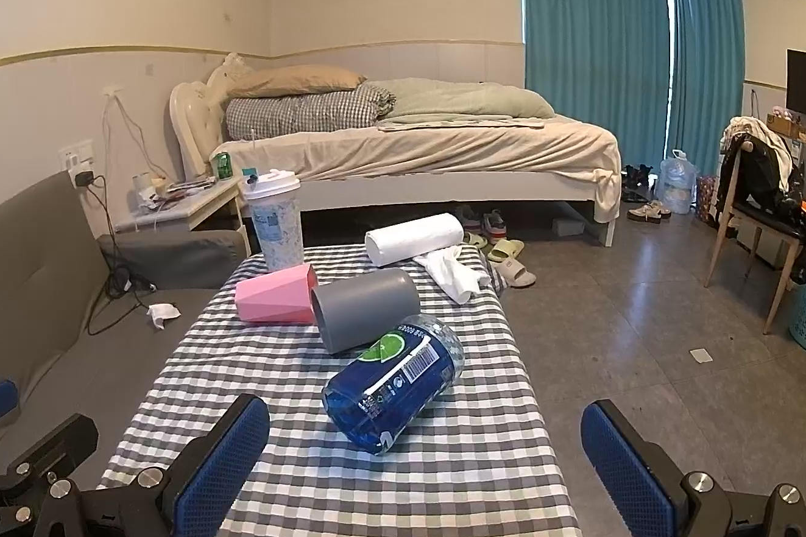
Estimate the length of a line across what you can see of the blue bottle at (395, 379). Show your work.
Actual size: about 6.1 cm
Endpoints: (366, 350), (423, 407)
Size in pixels = sqrt((423 - 366)^2 + (407 - 350)^2) = 81 px
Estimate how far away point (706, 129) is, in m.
2.451
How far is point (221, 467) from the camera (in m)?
0.077
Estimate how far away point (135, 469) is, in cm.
22.6
